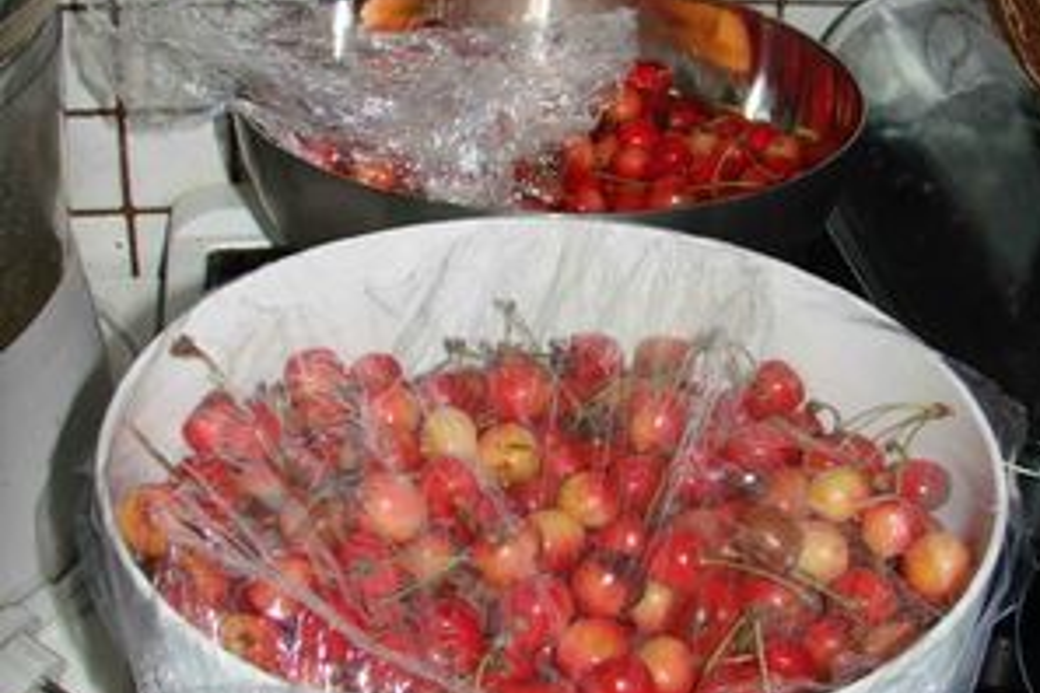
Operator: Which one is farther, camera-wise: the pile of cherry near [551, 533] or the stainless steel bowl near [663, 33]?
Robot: The stainless steel bowl is more distant.
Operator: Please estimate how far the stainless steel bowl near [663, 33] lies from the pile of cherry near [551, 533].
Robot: Roughly 41.0 centimeters.
